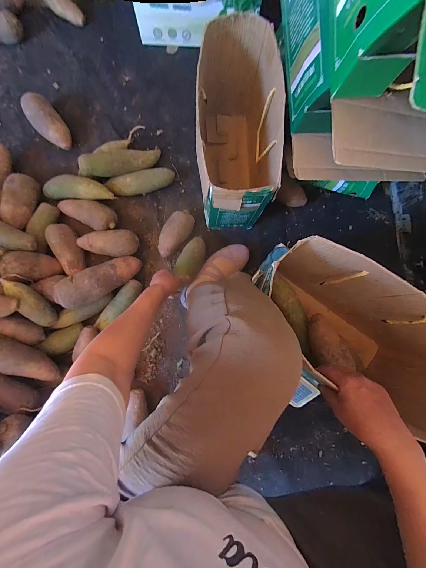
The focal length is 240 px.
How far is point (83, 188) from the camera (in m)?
0.654
